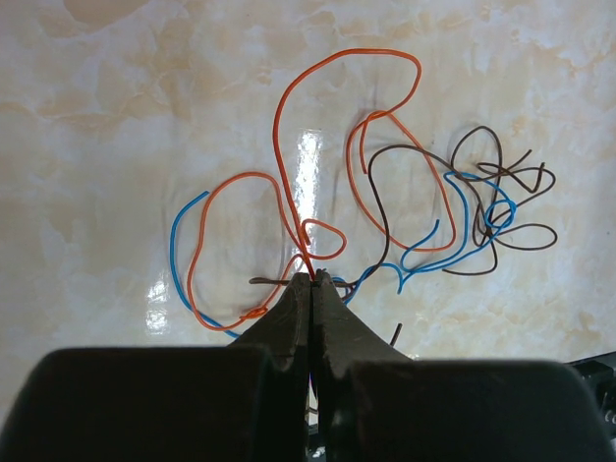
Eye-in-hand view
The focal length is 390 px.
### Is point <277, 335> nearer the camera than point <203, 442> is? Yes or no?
no

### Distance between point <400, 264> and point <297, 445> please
0.198 m

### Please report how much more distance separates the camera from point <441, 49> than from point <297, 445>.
0.161 m

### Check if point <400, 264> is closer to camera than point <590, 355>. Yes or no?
yes

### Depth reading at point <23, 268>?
0.173 m

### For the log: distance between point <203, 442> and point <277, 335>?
0.057 m

